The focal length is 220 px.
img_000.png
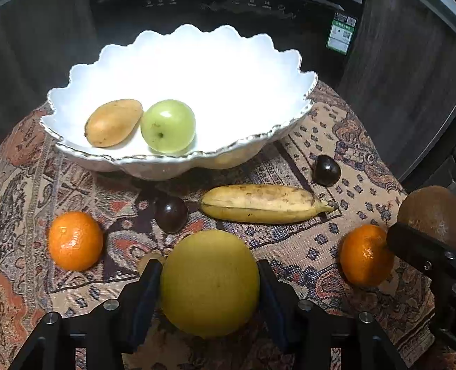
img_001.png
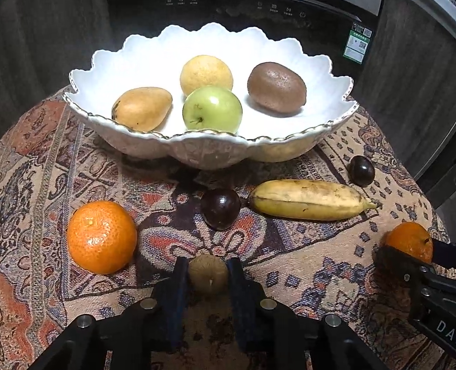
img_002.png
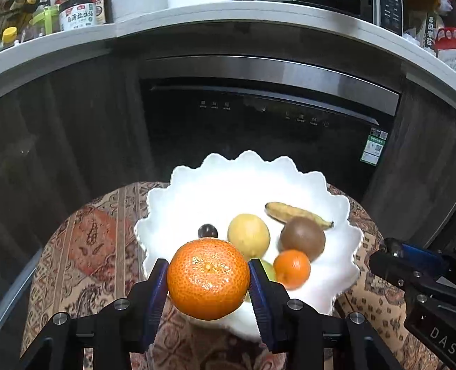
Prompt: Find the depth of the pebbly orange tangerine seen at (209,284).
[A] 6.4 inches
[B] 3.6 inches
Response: B

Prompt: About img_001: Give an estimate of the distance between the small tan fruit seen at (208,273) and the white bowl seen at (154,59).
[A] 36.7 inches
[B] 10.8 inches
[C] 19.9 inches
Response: B

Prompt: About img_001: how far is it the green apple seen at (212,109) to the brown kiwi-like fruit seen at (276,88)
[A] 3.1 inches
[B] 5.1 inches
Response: A

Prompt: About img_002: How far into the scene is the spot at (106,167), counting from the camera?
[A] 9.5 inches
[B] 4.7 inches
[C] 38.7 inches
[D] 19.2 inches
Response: D

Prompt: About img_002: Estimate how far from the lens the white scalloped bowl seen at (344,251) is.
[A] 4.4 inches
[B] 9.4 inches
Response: B

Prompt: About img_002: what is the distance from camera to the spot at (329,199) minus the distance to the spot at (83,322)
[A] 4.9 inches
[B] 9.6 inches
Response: B

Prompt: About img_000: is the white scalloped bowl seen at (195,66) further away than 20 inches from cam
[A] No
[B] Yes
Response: A

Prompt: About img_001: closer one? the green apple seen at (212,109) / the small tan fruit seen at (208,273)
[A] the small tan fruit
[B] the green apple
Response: A

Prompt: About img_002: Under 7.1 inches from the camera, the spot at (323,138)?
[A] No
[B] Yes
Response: A

